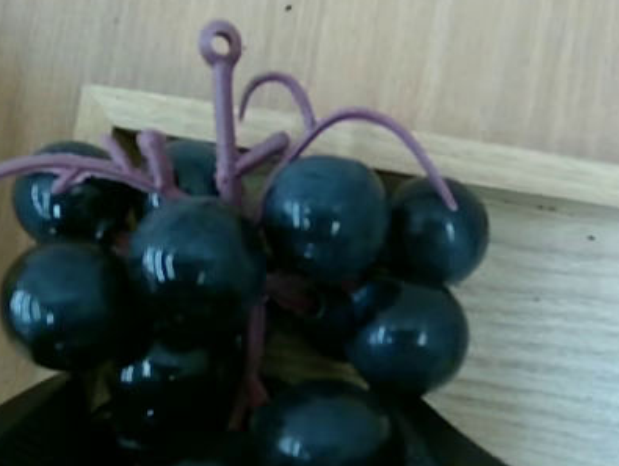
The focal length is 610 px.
> Which of the point at (334,250) or the point at (481,276) is the shorter distance from the camera?
A: the point at (334,250) B: the point at (481,276)
A: the point at (334,250)
> What's the z-distance of the point at (130,217) from the camera?
A: 102 mm B: 55 mm C: 191 mm
A: 102 mm
> What is the distance between the point at (334,250) and the point at (315,355), measured point to point?
A: 79 mm B: 23 mm C: 43 mm
C: 43 mm
> what's the real distance the point at (378,388) to the point at (217,455)
29 mm
